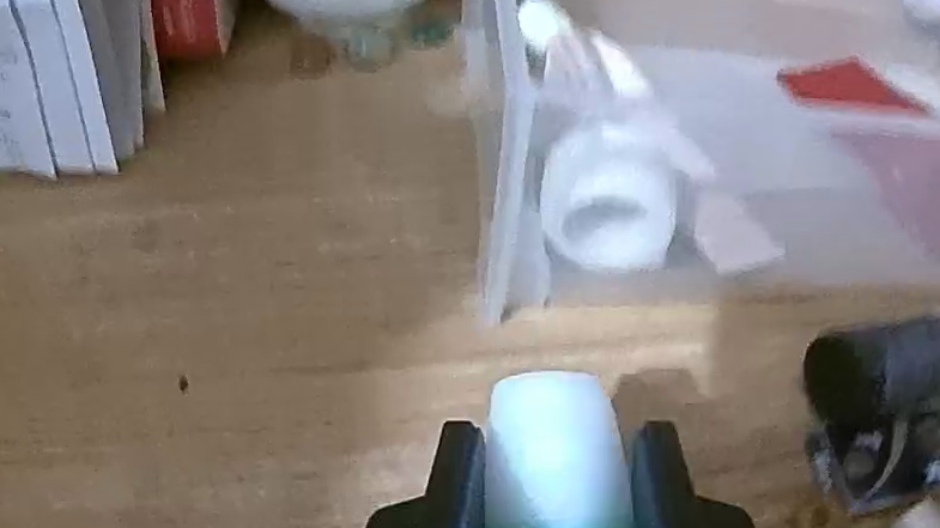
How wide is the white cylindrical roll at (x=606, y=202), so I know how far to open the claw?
about 35 millimetres

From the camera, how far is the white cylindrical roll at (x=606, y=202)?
about 182 millimetres

